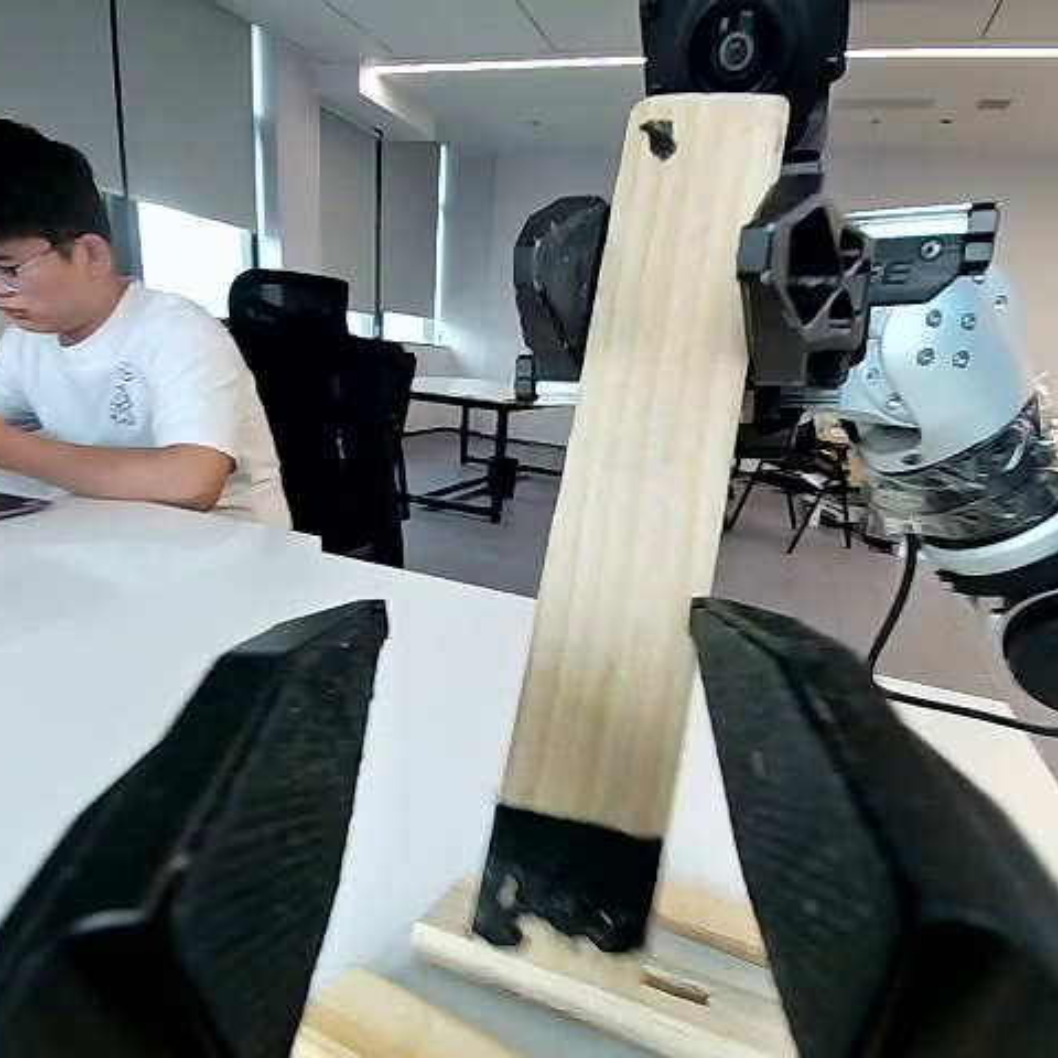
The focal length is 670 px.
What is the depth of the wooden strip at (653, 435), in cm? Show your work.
Real span ≈ 14.8 cm
Endpoints: (581, 821), (717, 95)
Span in the image = sqrt((717 - 581)^2 + (821 - 95)^2) = 739 px
Depth = focal length * real span / span in the image = 670 * 14.8 / 739 = 13.4 cm
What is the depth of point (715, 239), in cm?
13.5
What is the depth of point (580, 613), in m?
0.122
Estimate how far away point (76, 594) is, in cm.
63.0
